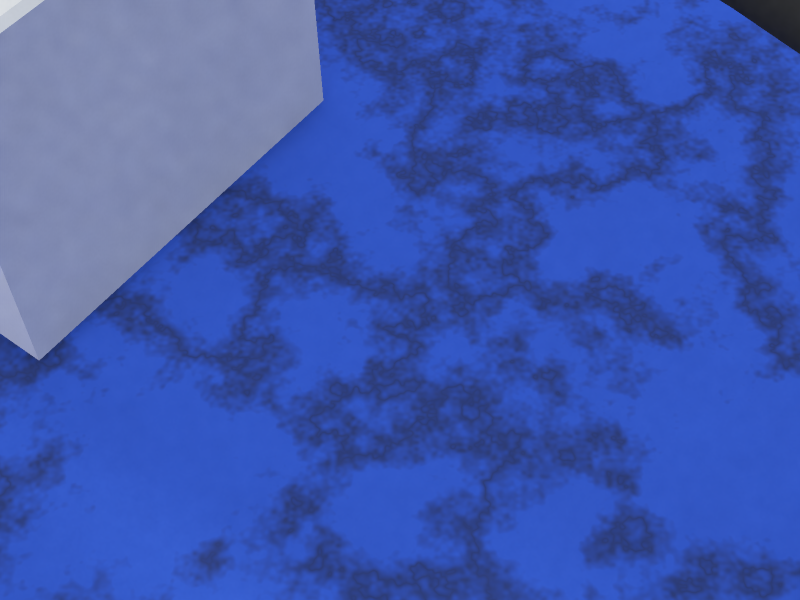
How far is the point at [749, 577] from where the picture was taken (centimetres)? 32.7 centimeters
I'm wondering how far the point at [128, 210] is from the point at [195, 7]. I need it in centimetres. 5.8 centimeters
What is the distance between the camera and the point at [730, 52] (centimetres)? 43.7 centimeters
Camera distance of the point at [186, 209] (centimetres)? 39.1 centimeters
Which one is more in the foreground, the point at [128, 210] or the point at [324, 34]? The point at [128, 210]
